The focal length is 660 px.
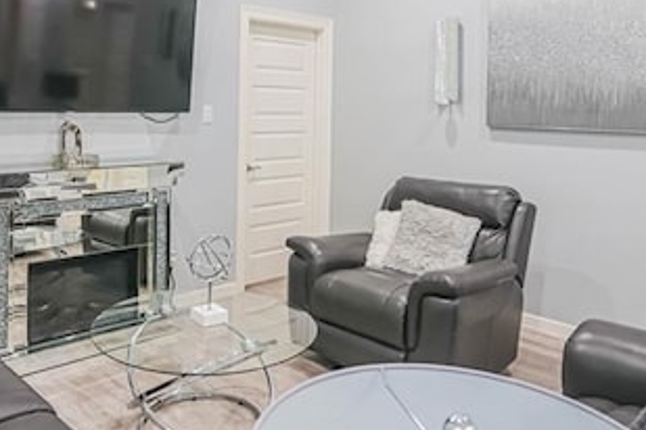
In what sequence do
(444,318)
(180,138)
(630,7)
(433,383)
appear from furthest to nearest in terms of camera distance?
(180,138) → (630,7) → (444,318) → (433,383)

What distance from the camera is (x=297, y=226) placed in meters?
5.47

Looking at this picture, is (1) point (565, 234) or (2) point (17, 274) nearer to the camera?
(2) point (17, 274)

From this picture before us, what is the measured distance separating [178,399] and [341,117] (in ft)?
9.44

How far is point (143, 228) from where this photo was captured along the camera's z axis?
13.4 ft

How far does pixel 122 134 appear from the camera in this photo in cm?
415

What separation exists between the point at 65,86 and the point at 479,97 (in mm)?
2687

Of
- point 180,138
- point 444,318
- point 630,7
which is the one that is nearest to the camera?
point 444,318

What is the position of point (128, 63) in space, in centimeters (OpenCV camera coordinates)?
(-121, -95, 397)

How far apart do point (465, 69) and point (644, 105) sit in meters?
1.20

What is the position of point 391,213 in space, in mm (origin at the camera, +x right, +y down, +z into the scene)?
(409, -20, 4018)

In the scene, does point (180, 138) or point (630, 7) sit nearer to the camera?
point (630, 7)

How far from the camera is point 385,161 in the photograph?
511 cm

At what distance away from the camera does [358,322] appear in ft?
11.1

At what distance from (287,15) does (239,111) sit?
88 centimetres

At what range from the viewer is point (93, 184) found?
12.3 ft

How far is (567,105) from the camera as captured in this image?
4062 millimetres

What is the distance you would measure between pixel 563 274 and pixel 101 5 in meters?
3.29

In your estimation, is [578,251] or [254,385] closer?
[254,385]

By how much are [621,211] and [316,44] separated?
263 centimetres

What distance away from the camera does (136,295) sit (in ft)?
13.7

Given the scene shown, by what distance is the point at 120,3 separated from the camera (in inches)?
152

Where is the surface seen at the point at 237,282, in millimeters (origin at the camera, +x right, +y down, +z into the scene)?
(-645, 486, 4979)
